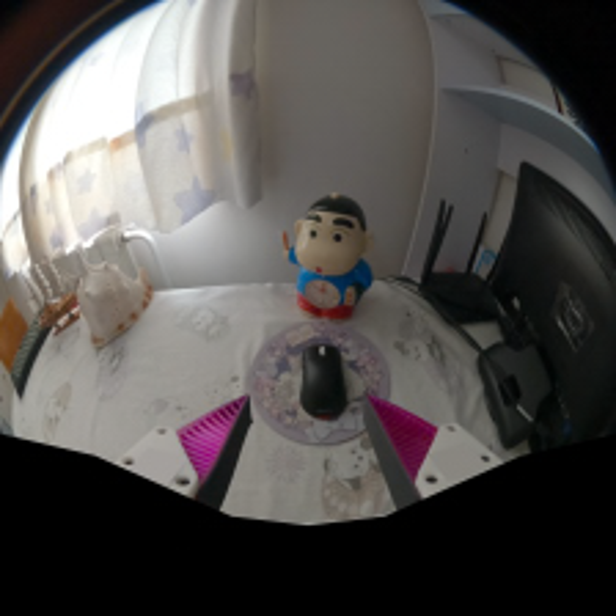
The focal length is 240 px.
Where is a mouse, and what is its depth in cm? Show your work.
Location: (323, 389)
Opposite edges: (303, 382), (342, 382)
Apparent size = 342 − 303 = 39 px
True size ≈ 5.6 cm
Distance = focal length × true size / apparent size = 240 × 5.6 / 39 = 34.5 cm
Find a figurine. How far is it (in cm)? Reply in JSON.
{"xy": [331, 237], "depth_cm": 33.5}
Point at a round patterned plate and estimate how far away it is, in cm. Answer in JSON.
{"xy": [273, 383], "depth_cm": 36.4}
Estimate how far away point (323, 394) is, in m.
0.320
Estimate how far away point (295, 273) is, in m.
0.800
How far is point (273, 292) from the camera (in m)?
0.513
